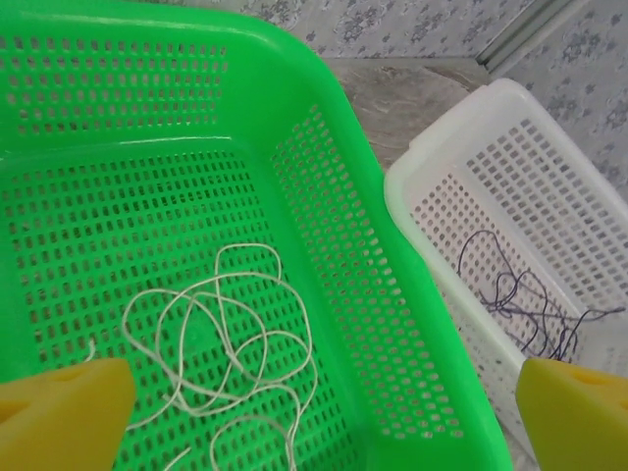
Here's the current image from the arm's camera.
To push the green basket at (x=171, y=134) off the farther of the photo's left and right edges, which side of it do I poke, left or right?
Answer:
left
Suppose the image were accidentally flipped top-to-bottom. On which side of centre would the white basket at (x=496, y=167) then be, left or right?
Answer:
right
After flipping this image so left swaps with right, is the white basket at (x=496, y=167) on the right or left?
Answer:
left
